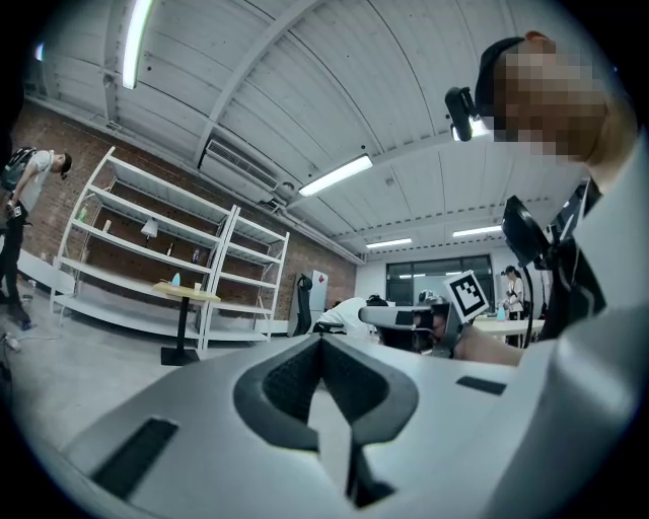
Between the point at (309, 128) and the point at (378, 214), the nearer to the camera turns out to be the point at (309, 128).
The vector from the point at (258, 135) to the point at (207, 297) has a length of 2.2 m.
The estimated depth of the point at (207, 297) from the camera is 1.2 m.
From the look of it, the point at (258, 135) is 1.7 m from the camera.
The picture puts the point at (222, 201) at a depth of 2.4 m.
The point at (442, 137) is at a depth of 1.3 m.
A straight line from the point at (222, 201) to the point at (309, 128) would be 2.0 m long.
